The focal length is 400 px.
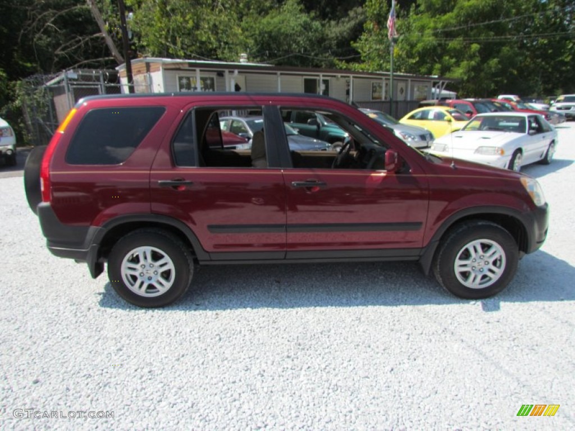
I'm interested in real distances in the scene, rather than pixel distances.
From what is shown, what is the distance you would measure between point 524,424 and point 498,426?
16 cm

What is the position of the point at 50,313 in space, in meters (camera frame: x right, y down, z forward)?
(-2.05, 0.85, 3.50)

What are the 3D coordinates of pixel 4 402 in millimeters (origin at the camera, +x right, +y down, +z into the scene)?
(-1724, 1138, 2467)

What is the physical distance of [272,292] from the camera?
3846 mm

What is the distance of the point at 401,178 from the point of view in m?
3.45

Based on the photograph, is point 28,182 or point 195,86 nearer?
point 28,182

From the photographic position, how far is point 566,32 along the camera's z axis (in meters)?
40.6

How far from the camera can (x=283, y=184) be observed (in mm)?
3377

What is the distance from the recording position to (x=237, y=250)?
3527 millimetres

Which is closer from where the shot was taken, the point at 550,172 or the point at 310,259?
the point at 310,259

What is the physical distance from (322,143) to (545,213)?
234 inches

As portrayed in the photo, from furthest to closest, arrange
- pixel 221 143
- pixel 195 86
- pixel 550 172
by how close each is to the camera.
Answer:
pixel 195 86, pixel 550 172, pixel 221 143

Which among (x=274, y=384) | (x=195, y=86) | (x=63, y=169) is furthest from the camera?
(x=195, y=86)

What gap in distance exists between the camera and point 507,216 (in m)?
3.75

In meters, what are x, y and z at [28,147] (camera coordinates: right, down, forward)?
(-11.04, -2.91, 17.27)

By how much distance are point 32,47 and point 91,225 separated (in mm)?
23738

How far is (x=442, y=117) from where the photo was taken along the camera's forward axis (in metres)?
14.6

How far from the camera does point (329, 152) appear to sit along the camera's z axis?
4664 millimetres

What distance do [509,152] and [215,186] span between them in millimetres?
7516

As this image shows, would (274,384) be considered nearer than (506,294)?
Yes

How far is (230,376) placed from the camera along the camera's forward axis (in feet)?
8.85

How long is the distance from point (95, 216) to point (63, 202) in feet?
0.89

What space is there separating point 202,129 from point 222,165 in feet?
1.52
